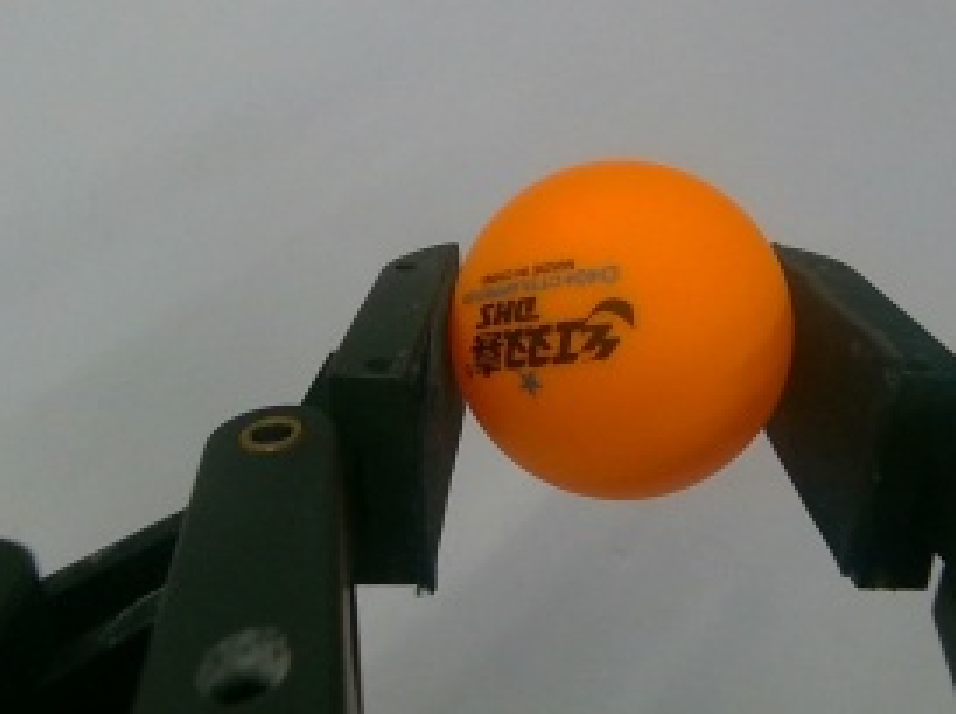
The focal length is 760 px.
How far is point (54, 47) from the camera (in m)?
0.231
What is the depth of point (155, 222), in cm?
20.8
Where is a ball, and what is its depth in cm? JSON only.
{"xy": [621, 330], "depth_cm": 8.0}
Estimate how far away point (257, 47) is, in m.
0.241
